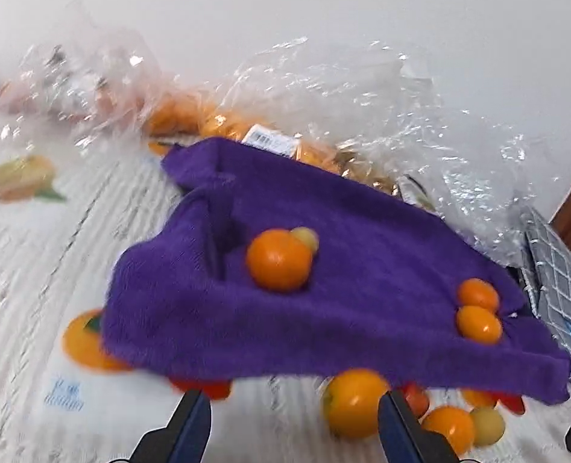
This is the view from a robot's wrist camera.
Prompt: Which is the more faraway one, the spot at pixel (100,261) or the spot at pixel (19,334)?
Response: spot at pixel (100,261)

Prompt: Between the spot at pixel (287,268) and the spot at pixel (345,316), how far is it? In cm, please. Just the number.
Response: 5.1

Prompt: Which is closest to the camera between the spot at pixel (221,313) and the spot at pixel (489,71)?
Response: spot at pixel (221,313)

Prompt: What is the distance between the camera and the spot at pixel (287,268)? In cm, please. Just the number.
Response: 21.6

